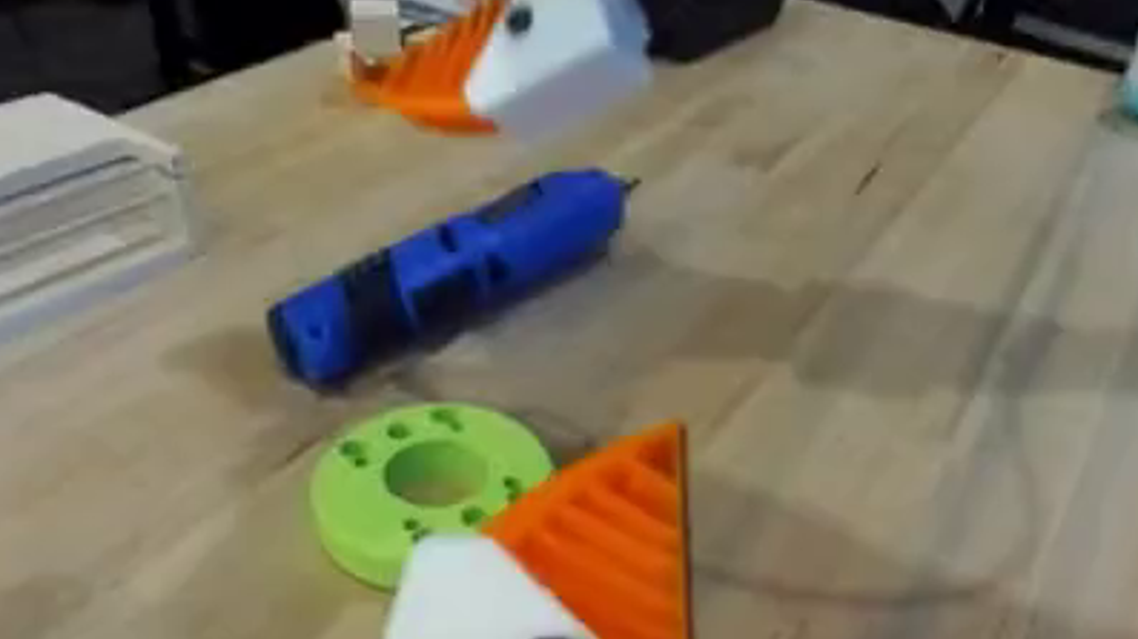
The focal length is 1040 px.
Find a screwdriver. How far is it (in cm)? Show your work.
Position in the image: (457, 265)
Edges: (433, 224), (479, 322)
Size in the image = sqrt((479 - 433)^2 + (322 - 224)^2) = 108 px
Actual size ≈ 5.2 cm
Depth = focal length * actual size / size in the image = 1040 * 5.2 / 108 = 50.1 cm
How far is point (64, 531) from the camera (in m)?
0.374
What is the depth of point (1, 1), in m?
3.174
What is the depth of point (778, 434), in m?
0.457
